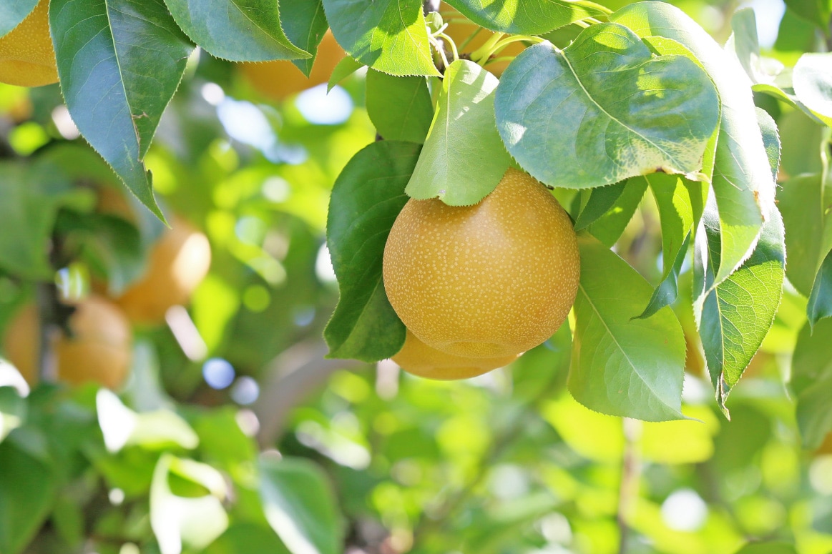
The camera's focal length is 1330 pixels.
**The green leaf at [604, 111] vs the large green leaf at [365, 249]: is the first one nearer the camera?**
Yes

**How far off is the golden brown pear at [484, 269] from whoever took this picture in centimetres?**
60.8 cm

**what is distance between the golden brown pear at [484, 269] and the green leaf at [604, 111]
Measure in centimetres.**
9.0 cm

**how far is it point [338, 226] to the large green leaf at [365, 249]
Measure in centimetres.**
1.9 cm

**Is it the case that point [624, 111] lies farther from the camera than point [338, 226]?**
No

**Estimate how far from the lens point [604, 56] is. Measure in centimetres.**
60.3 cm

